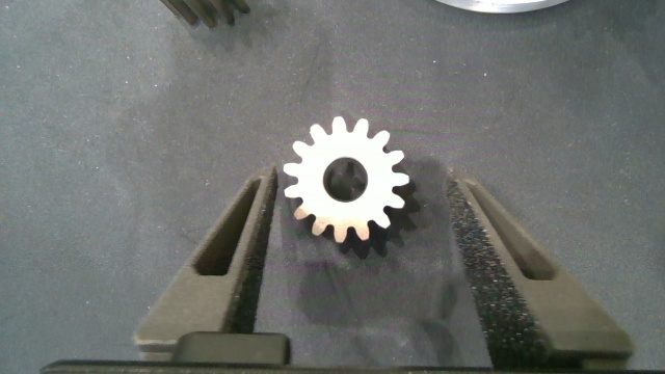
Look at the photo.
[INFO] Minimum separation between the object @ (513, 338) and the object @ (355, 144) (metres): 0.016 m
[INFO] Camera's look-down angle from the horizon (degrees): 88°
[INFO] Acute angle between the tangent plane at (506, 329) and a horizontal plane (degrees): 85°
